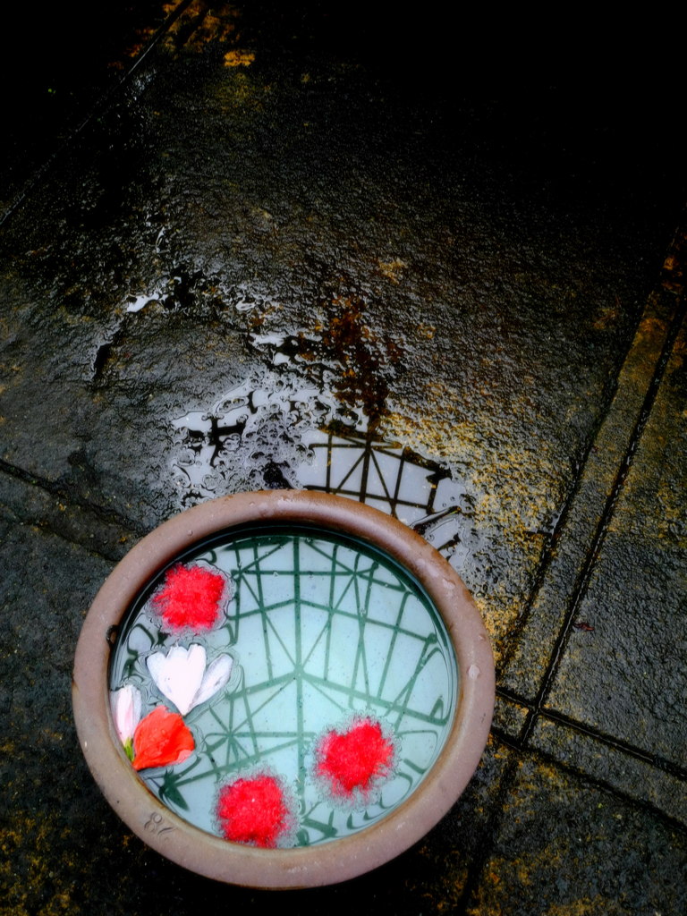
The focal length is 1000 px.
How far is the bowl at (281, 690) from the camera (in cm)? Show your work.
Opposite edges: (72, 690), (494, 690)
Real size ~ 40.6 cm
Size in pixels = 494 - 72 = 422 px
Distance from the camera = focal length * real size / size in pixels = 1000 * 40.6 / 422 = 96.2 cm
